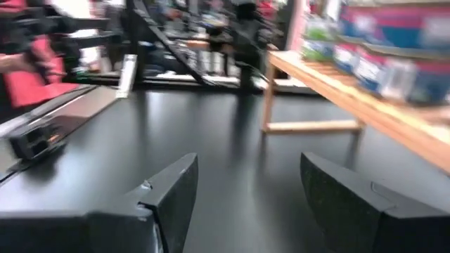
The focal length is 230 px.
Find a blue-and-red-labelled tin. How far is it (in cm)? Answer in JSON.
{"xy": [405, 76], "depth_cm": 19.7}
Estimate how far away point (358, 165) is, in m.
0.409
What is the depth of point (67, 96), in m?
0.626
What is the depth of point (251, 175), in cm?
36.6
